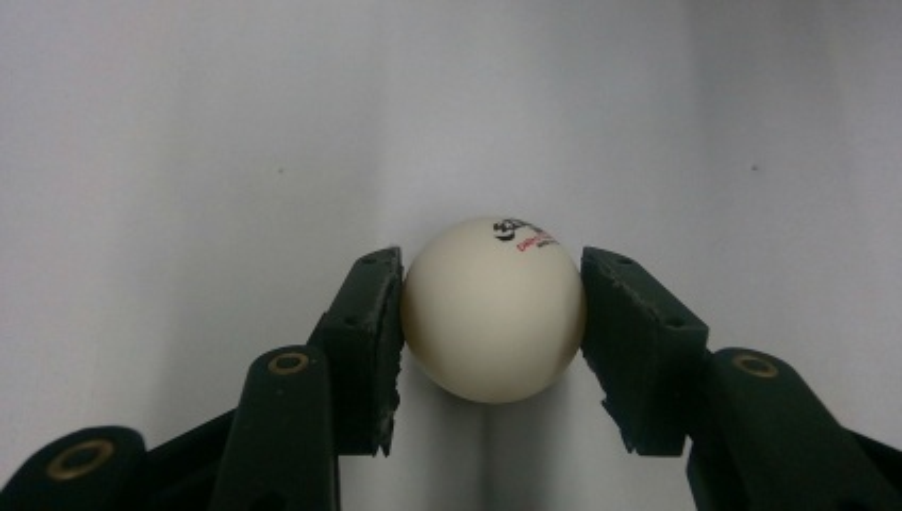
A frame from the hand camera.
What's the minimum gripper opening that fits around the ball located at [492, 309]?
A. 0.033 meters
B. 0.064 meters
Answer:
A
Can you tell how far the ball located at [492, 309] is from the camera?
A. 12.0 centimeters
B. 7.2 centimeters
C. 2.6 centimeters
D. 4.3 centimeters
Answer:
B
